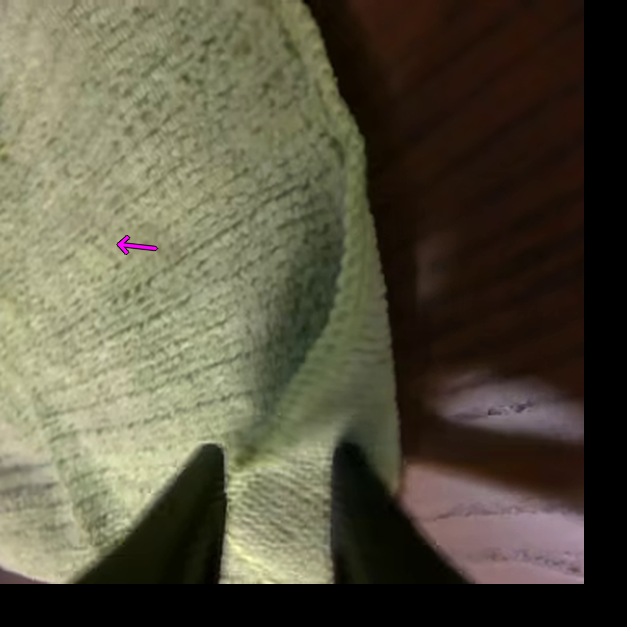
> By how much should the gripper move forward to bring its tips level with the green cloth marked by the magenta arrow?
around 3.4 cm
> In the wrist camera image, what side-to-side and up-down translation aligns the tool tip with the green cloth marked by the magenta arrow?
left: 3.4 cm and up: 3.3 cm
